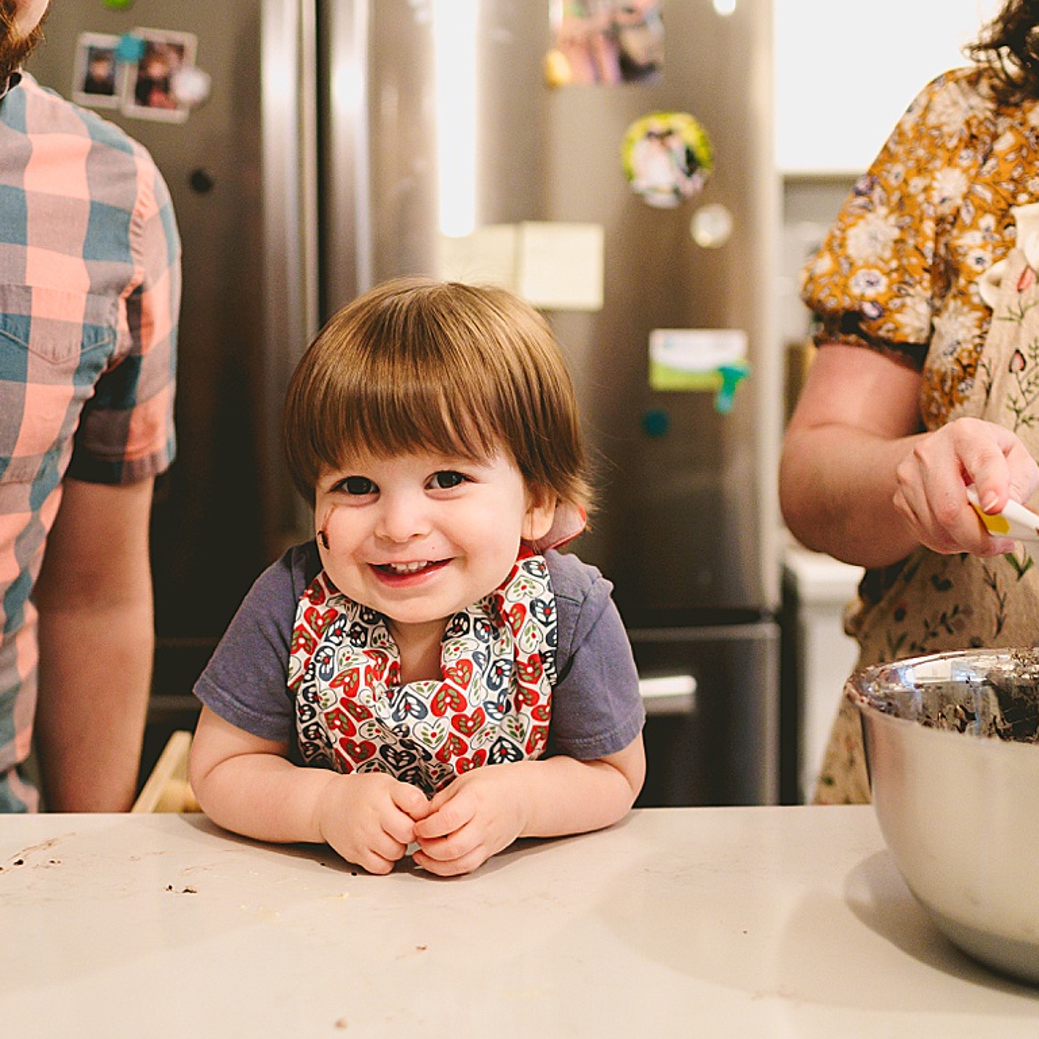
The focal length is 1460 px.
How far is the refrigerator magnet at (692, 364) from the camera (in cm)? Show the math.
Edges: (648, 359), (747, 359)
Real size ~ 14.1 cm
Apparent size = 747 - 648 = 99 px
Depth = focal length * real size / apparent size = 1460 * 14.1 / 99 = 207.9 cm
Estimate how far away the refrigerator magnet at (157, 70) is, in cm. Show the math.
Edges: (164, 30), (164, 122)
Real size ~ 12.7 cm
Apparent size = 122 - 30 = 92 px
Depth = focal length * real size / apparent size = 1460 * 12.7 / 92 = 201.5 cm
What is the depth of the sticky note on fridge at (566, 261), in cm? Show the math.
Edges: (560, 222), (560, 310)
Real size ~ 12.4 cm
Apparent size = 310 - 222 = 88 px
Depth = focal length * real size / apparent size = 1460 * 12.4 / 88 = 205.7 cm
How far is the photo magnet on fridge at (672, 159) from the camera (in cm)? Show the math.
Edges: (666, 111), (666, 208)
Real size ~ 13.7 cm
Apparent size = 208 - 111 = 97 px
Depth = focal length * real size / apparent size = 1460 * 13.7 / 97 = 206.2 cm
